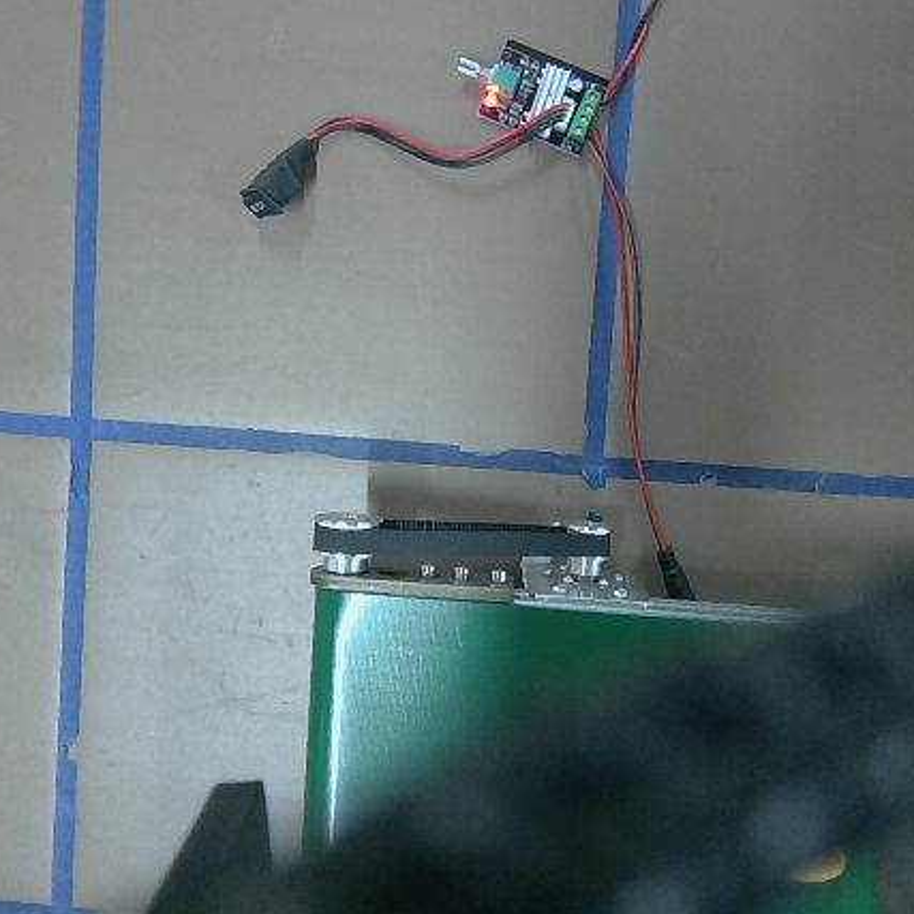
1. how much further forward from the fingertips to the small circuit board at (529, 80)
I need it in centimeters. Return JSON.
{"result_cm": 29.9}
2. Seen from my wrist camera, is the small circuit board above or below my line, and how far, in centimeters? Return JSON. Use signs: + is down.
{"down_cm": -18.4}
